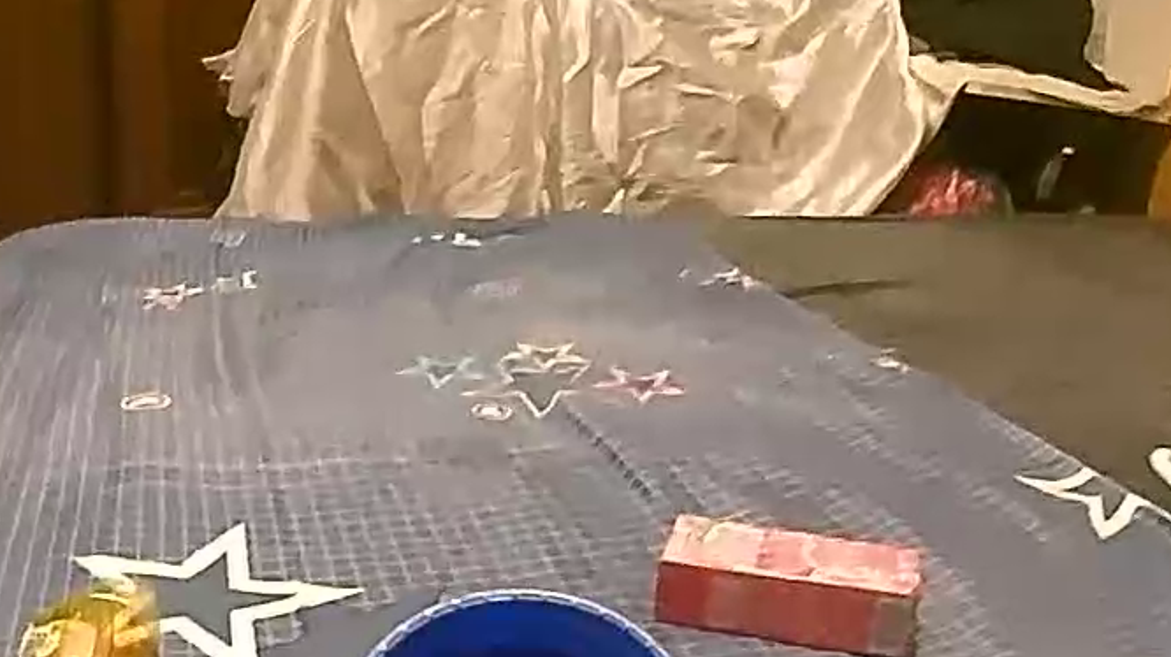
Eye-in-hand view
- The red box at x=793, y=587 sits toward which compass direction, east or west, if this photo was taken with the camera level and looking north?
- East.
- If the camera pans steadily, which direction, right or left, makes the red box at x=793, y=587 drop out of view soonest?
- Left.
